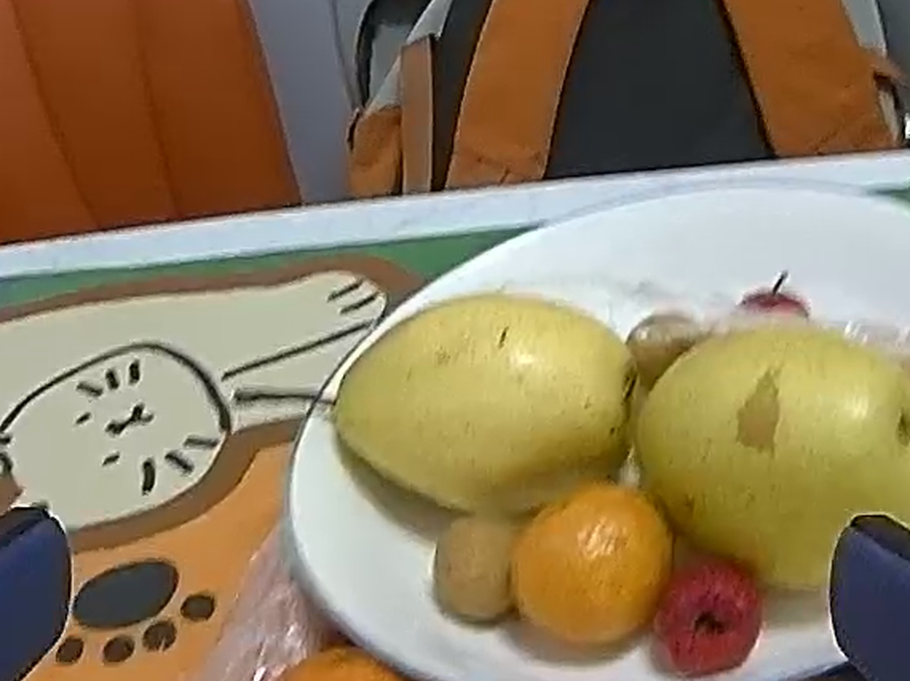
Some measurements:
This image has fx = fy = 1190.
[INFO] camera depth of the orange seen at (591,560): 26.3 cm
[INFO] camera depth of the small red fruit seen at (708,618): 25.5 cm
[INFO] camera depth of the white plate seen at (867,257): 34.1 cm
